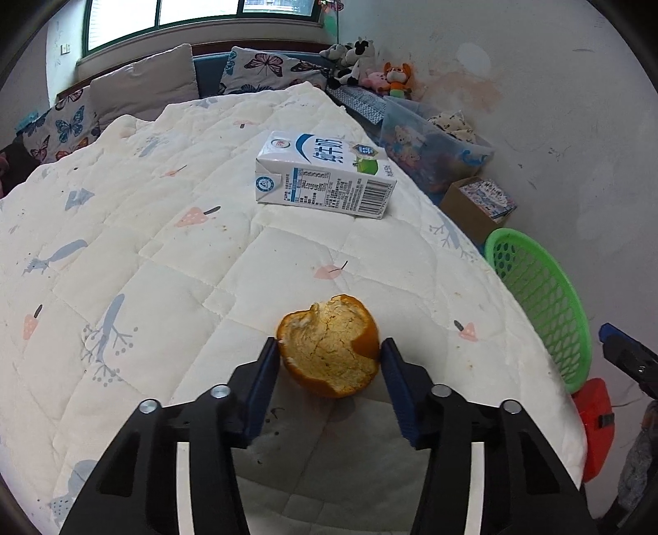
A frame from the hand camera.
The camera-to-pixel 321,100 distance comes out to 358mm.
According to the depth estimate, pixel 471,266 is 201mm from the camera.
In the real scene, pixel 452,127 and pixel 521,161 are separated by 304mm, point to point.
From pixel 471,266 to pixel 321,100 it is 365mm.
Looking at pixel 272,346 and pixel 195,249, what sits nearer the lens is pixel 272,346.
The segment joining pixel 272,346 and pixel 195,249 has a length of 98mm.
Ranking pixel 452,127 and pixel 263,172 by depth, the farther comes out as pixel 452,127.
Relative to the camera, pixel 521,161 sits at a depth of 677mm.
